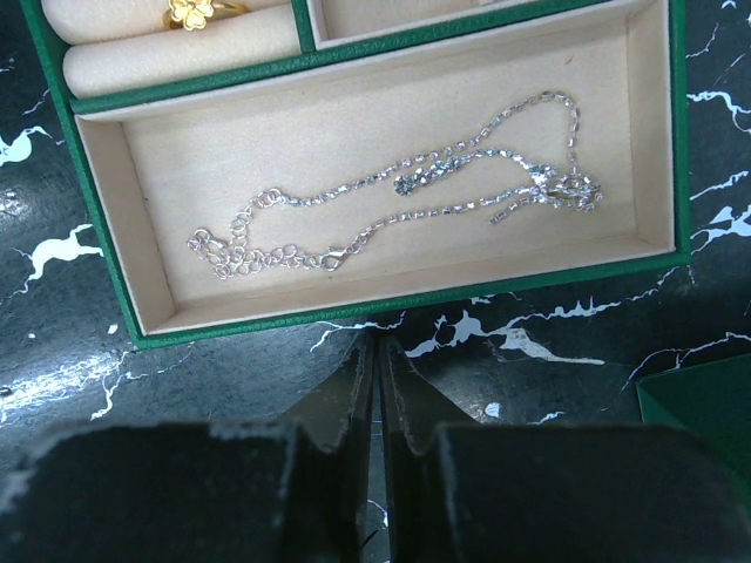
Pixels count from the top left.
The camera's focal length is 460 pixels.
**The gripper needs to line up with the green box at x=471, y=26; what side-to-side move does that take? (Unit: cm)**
2.3 cm to the right

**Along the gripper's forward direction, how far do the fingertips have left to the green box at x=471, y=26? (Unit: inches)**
Around 1.4 in

